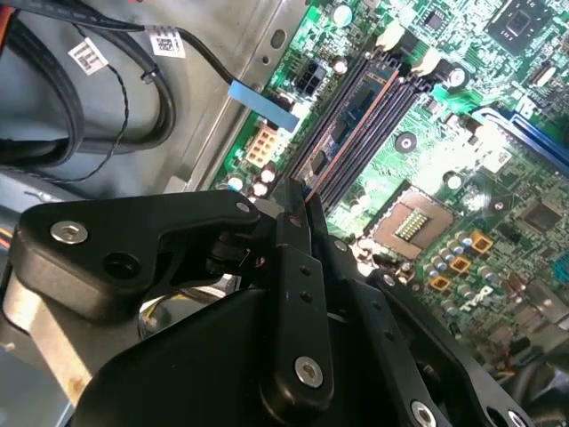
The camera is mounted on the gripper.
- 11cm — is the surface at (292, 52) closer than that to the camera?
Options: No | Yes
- No
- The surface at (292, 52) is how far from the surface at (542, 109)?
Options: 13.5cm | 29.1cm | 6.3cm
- 13.5cm
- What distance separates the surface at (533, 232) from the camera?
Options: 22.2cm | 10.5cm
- 22.2cm
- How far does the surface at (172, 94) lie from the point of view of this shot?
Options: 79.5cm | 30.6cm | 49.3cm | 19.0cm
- 19.0cm
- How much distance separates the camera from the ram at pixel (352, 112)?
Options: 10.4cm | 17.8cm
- 17.8cm
